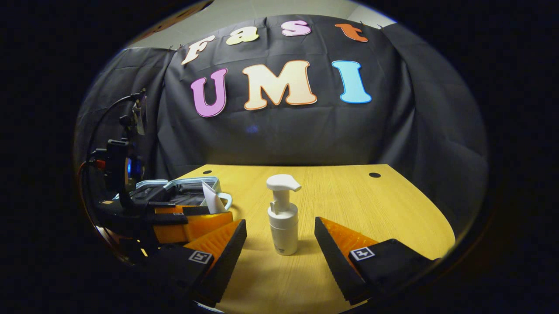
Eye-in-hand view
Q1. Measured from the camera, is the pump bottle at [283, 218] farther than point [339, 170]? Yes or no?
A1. No

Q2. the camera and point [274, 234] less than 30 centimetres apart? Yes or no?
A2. Yes

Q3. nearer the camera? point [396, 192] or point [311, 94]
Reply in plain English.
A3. Of point [396, 192] and point [311, 94], the camera is closer to point [396, 192].

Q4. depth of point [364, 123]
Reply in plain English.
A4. Point [364, 123] lies at roughly 58.4 centimetres from the camera.

